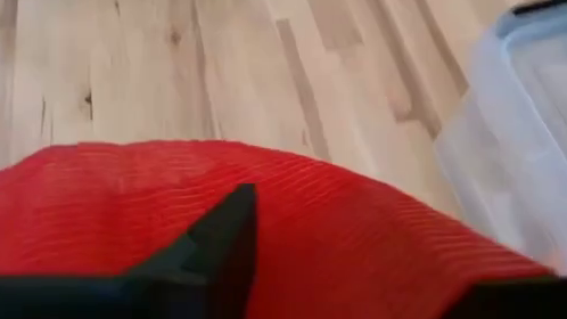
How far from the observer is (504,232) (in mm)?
326

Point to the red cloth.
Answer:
(370, 235)

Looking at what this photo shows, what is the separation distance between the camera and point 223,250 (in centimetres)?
6.7

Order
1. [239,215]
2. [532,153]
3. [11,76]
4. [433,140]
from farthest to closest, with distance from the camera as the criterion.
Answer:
[11,76], [433,140], [532,153], [239,215]

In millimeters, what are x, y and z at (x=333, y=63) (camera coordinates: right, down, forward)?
(54, -105, 400)

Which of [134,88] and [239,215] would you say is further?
[134,88]

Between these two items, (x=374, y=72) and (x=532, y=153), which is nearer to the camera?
(x=532, y=153)

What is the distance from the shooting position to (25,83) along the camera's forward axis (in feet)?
1.332

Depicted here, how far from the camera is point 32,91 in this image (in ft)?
1.321

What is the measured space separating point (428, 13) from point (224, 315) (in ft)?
1.430

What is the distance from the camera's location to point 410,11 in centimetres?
41.7

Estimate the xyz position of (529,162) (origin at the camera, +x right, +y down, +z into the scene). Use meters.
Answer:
(0.134, 0.001, 0.203)

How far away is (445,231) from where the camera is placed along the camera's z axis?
0.075m

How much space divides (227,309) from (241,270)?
0.014m

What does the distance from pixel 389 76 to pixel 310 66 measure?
85 millimetres

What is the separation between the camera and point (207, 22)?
0.424 metres

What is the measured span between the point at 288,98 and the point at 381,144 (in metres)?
0.106

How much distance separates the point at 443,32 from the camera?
406mm
